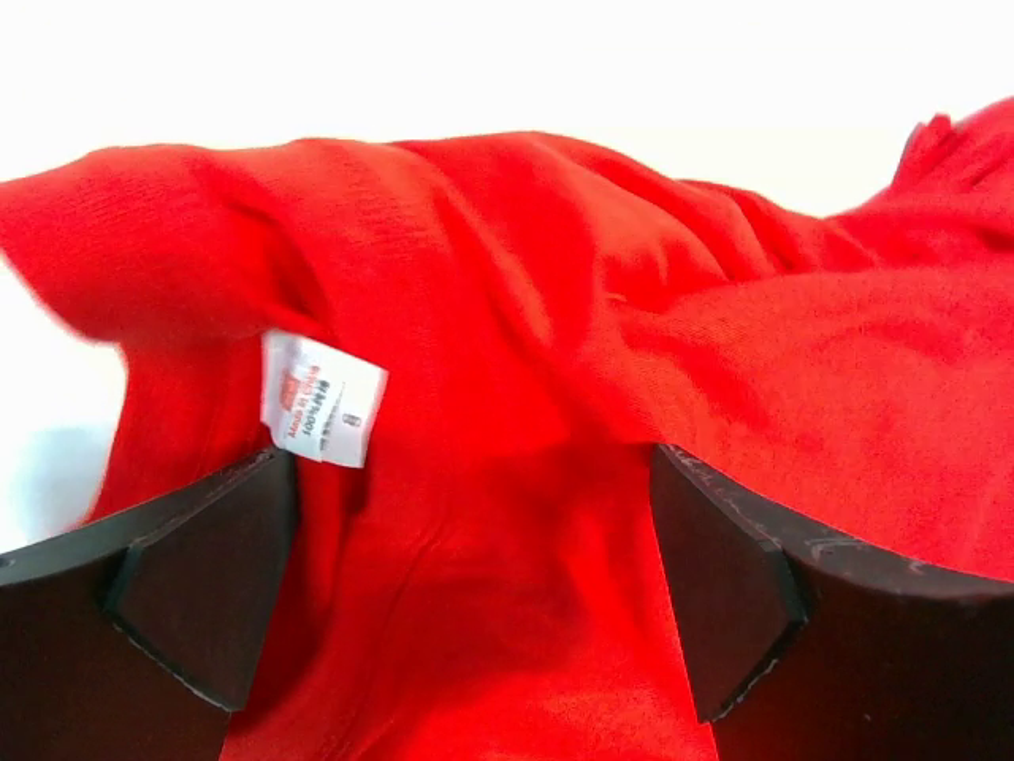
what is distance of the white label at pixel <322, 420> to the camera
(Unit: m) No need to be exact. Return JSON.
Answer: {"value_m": 0.13}
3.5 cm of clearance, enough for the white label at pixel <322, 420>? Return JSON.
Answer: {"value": true}
